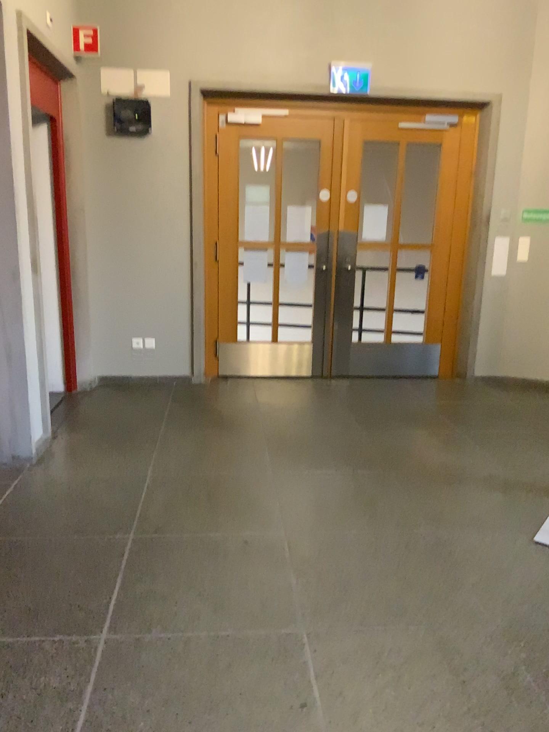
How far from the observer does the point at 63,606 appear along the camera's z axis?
221cm

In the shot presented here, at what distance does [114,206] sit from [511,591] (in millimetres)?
3950

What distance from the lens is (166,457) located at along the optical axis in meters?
3.58

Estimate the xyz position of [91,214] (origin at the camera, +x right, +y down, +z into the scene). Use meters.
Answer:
(-1.44, -1.14, 4.80)

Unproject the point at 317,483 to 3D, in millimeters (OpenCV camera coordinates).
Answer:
(240, 683, 3297)

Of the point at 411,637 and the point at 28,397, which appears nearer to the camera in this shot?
the point at 411,637

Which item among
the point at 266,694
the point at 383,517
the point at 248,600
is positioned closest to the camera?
the point at 266,694

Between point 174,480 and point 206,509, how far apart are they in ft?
1.21

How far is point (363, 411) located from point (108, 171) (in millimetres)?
2746

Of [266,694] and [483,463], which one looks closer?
[266,694]

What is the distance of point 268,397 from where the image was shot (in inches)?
193

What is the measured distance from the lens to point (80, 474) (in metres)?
3.33

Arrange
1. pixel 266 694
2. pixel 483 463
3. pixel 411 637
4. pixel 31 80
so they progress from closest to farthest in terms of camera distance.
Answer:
pixel 266 694 < pixel 411 637 < pixel 483 463 < pixel 31 80

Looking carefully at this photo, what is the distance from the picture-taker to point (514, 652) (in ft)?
6.74

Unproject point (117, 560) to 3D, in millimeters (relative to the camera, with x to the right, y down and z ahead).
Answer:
(-648, 841, 2512)

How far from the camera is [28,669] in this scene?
6.22ft

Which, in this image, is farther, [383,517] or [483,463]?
[483,463]

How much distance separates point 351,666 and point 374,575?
558mm

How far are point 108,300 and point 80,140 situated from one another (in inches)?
49.2

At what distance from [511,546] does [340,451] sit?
4.10 ft

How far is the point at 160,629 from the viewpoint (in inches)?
82.9

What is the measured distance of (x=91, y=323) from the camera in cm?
491

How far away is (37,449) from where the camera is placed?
3553 millimetres
